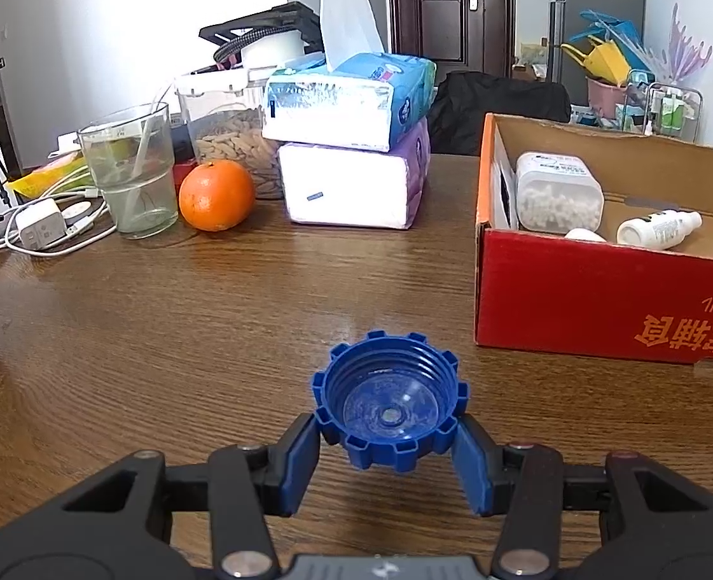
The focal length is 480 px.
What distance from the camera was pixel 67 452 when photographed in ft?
0.673

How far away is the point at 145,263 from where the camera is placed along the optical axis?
359 millimetres

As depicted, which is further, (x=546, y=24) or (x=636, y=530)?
(x=546, y=24)

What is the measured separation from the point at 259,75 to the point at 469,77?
1394 mm

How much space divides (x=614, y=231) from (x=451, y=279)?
0.159 m

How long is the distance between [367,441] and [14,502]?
0.194 metres

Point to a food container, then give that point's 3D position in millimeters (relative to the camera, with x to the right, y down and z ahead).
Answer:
[224, 125], at (-120, -149, 402)

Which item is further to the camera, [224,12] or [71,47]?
[71,47]

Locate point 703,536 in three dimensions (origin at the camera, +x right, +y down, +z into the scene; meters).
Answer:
(0.053, 0.038, 0.052)

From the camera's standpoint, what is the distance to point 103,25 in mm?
2540

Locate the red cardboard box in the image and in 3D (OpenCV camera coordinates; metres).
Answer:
[663,322], at (0.156, 0.015, 0.206)

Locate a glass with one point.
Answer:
(133, 177)

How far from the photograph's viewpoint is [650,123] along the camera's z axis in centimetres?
156.0

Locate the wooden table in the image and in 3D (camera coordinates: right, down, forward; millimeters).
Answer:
[167, 342], at (-116, 31, 274)

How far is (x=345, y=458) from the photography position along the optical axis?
19.8cm

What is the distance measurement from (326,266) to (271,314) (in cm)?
6.0

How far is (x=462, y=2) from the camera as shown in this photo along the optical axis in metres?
3.792

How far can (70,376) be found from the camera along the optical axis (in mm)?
254

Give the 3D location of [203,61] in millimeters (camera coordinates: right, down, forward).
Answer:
(-937, -1380, 2543)

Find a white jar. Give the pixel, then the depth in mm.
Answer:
[558,193], 328 mm

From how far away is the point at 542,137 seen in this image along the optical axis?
15.07 inches

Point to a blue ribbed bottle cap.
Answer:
(388, 400)

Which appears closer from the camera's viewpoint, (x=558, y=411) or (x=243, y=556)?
(x=243, y=556)
